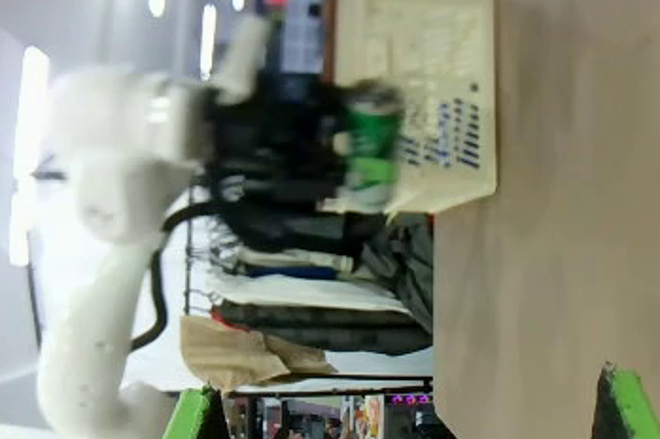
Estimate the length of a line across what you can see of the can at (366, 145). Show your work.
True size ≈ 4.7 cm
Endpoints: (349, 145), (398, 146)
Apparent size = √((398 - 349)² + (146 - 145)²) = 49 px
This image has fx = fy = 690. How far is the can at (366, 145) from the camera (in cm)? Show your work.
Depth = focal length × true size / apparent size = 690 × 4.7 / 49 = 66.2 cm
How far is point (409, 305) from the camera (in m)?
1.996
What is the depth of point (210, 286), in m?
2.060
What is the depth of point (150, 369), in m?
2.488
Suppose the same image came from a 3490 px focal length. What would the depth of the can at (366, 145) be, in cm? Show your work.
Depth = focal length × true size / apparent size = 3490 × 4.7 / 49 = 334.8 cm
